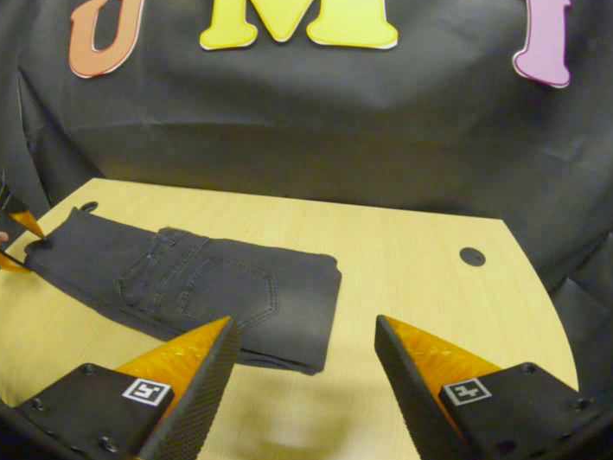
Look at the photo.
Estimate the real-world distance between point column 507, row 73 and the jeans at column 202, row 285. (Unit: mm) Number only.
626
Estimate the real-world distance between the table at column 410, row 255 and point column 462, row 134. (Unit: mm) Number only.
270
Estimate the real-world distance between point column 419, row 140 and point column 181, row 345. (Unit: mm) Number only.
493
